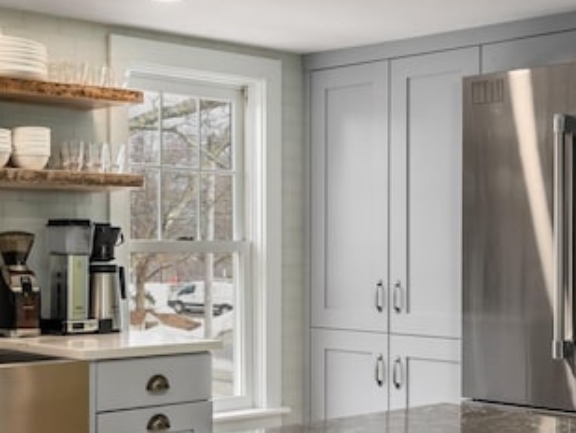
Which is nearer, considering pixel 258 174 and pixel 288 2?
pixel 288 2

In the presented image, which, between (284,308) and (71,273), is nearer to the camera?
(71,273)

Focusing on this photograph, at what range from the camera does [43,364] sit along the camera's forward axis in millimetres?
3299

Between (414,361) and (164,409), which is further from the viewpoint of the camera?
(414,361)

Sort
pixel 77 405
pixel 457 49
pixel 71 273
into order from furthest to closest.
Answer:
1. pixel 457 49
2. pixel 71 273
3. pixel 77 405

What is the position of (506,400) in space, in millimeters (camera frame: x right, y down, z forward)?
(820, 695, 4263)

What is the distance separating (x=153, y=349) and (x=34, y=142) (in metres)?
0.85

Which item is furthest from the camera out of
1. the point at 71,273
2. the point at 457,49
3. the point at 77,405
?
the point at 457,49

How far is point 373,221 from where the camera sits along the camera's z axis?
5.02m

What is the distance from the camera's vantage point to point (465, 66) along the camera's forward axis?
4.72 metres

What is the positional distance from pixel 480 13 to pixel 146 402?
2.00m

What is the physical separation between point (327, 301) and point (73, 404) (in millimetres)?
2005

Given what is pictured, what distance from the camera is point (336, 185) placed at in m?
5.18

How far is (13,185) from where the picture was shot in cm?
383

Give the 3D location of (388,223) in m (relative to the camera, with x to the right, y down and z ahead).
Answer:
(0.44, 0.03, 4.97)

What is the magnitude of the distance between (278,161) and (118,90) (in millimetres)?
1258

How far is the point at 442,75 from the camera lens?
15.8ft

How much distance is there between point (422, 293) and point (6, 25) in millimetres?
2069

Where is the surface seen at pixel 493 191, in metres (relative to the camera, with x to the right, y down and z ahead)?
(0.77, -0.09, 4.32)

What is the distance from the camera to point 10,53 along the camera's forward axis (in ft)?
12.2

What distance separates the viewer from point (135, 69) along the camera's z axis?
4.60 meters

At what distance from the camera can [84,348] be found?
3492 mm

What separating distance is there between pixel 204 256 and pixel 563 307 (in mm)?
1614
